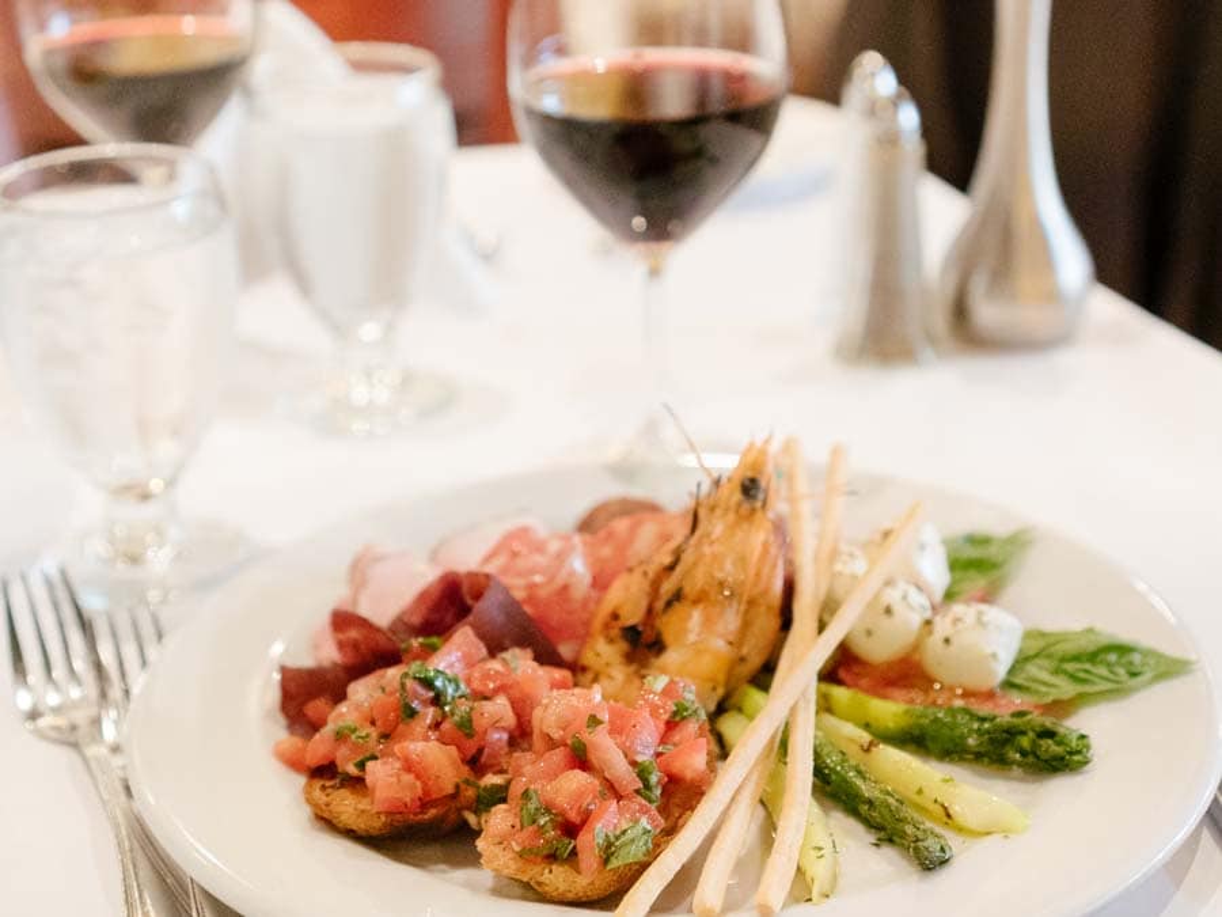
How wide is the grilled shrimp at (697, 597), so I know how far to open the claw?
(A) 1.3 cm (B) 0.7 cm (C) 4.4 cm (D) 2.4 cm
C
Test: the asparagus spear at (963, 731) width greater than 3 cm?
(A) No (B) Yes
A
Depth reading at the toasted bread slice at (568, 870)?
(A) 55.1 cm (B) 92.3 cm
A
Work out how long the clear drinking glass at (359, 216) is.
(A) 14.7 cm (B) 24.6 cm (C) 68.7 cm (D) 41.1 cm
A
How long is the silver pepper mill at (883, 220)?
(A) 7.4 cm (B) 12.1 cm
B
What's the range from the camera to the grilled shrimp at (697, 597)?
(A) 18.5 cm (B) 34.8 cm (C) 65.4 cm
C
